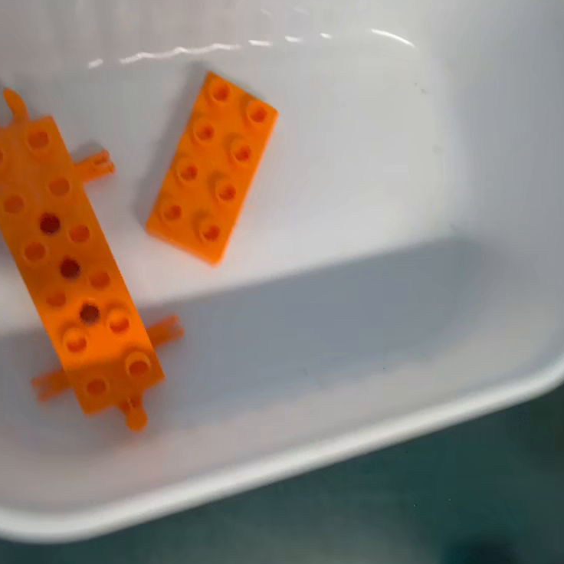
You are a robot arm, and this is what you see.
How long is the orange studded brick, as best you can tell? No need to be exact. Reply in plain English.

Roughly 6 cm.

Depth of the orange studded brick from the viewer? No need to be exact. Reply in plain English.

20 cm.

Tell me the width of the orange studded brick in the real world. No need to be exact. Reply in plain English.

3 cm, roughly.

